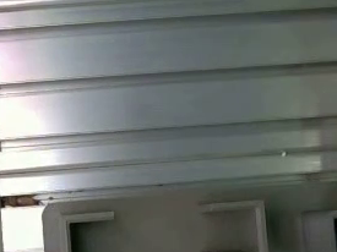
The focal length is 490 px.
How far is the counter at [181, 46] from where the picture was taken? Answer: Roughly 36.6 centimetres.
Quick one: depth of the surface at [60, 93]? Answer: Roughly 34.5 centimetres.
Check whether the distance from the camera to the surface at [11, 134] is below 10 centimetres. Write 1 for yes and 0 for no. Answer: 0
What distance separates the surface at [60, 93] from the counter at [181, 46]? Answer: Roughly 9.3 centimetres.
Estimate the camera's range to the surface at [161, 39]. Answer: Roughly 36.4 centimetres.
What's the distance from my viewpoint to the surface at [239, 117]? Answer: Roughly 36.4 centimetres.
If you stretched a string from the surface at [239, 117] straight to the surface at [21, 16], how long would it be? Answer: Roughly 17.2 centimetres.
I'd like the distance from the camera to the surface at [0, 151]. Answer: Roughly 33.4 centimetres.
